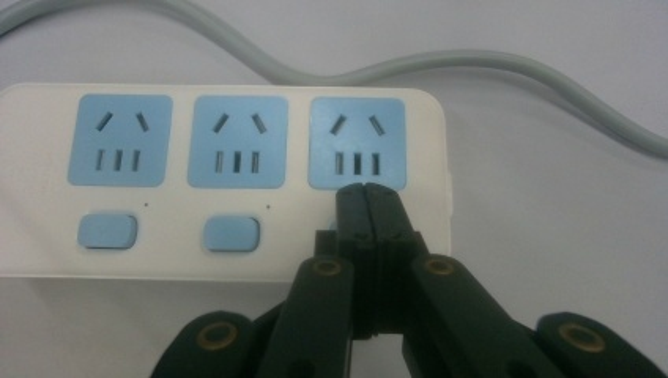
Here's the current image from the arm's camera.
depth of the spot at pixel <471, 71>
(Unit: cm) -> Maybe 16.2 centimeters.
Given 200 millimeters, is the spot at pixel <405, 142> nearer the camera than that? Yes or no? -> Yes.
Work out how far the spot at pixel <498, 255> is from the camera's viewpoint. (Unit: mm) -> Estimated at 145 millimeters.
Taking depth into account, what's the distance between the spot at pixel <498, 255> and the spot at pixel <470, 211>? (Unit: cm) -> Best guess: 2.2 centimeters.
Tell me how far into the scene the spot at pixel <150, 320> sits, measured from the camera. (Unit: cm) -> Maybe 13.9 centimeters.
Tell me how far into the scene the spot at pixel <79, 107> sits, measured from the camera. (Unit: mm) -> The depth is 125 millimeters.
